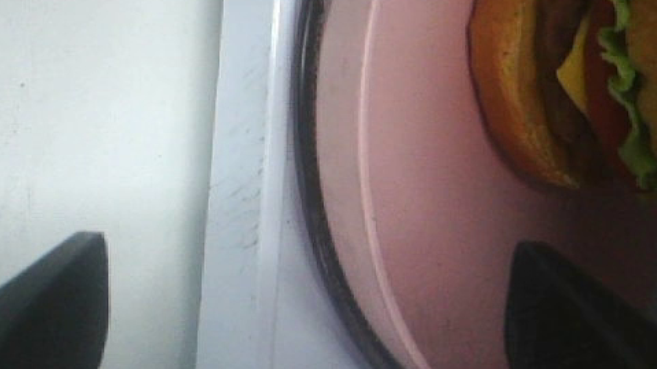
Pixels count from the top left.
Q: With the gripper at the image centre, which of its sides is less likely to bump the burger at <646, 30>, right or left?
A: left
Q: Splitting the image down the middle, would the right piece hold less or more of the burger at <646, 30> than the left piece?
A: more
